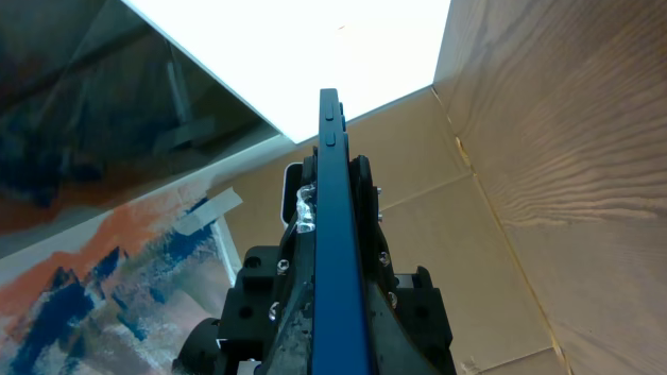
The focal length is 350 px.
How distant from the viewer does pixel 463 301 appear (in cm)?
73.1

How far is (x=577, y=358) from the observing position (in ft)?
1.977

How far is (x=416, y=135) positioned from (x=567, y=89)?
0.460 metres

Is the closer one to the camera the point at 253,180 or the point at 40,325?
the point at 253,180

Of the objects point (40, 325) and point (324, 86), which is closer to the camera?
point (324, 86)

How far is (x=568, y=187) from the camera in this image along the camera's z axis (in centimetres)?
39.8

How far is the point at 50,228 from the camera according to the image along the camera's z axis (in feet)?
3.011

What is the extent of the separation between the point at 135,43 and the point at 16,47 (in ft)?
1.205

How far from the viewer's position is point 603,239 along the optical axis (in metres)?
0.373

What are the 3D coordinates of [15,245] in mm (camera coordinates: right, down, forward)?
(-870, 160, 929)

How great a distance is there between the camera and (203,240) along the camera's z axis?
2.710 ft

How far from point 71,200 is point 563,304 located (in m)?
1.146

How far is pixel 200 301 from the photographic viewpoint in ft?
2.676

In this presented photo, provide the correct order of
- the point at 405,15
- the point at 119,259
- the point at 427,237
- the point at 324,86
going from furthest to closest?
the point at 119,259
the point at 427,237
the point at 324,86
the point at 405,15

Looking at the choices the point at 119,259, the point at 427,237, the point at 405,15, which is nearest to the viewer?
the point at 405,15

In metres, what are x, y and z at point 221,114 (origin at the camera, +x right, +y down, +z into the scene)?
(-0.277, -0.181, 0.846)

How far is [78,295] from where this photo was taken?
0.880 metres

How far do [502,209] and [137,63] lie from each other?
3.098 ft

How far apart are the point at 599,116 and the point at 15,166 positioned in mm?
1299

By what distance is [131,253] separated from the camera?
2.831ft

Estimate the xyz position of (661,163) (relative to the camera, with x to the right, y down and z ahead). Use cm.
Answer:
(24.7, -1.8, 25.9)

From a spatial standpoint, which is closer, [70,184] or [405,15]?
[405,15]

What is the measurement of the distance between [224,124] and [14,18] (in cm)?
68.5
